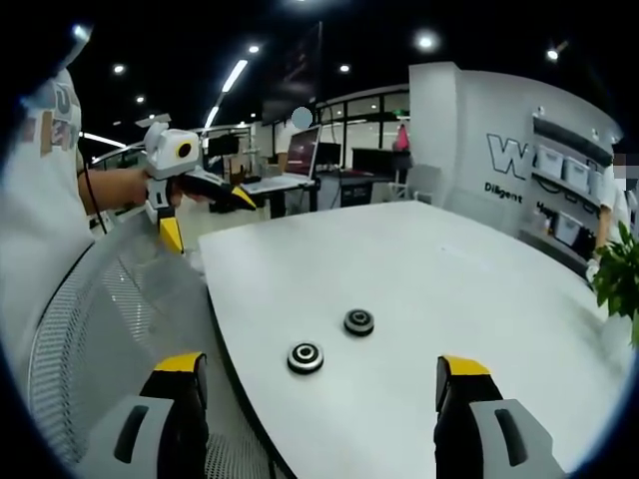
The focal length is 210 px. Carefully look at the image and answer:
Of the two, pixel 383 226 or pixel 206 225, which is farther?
pixel 206 225

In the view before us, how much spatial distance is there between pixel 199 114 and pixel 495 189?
5047 mm

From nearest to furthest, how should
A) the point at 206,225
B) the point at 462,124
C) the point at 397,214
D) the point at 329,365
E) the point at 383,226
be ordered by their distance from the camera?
the point at 329,365
the point at 383,226
the point at 397,214
the point at 462,124
the point at 206,225

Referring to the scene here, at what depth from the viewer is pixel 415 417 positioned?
0.523 ft

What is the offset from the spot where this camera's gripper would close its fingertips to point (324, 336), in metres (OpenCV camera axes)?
(0.000, 0.055, 0.149)

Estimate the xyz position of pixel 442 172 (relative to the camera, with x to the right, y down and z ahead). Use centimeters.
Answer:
(134.1, -89.0, 195.8)

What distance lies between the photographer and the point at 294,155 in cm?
91.5

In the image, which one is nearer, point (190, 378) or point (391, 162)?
point (190, 378)

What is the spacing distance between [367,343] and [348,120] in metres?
4.053

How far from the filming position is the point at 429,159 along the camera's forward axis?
2.036 m

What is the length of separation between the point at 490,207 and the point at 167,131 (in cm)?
141.8

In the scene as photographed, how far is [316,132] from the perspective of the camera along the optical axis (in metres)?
0.743

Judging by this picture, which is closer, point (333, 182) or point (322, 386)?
point (322, 386)

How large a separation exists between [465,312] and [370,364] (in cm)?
21.7

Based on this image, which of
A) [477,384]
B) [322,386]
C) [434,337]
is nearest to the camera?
[477,384]

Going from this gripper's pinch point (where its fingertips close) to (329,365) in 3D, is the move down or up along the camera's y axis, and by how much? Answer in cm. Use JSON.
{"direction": "down", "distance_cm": 7.7}

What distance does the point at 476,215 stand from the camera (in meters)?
1.020

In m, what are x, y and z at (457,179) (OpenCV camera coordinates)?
(1.513, -0.815, 1.908)

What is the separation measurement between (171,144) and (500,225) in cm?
141.9

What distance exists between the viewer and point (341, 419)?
16.7 cm

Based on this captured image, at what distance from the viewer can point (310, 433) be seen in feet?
0.495

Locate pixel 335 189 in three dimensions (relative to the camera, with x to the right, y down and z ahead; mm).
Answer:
(138, -640, 2081)

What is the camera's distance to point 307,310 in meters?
0.322

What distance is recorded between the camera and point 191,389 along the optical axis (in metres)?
0.064

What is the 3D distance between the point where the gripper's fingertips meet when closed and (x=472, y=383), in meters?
0.089

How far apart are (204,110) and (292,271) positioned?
4443mm

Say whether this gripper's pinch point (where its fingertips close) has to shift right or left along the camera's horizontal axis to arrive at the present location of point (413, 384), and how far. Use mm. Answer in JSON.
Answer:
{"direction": "right", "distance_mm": 106}
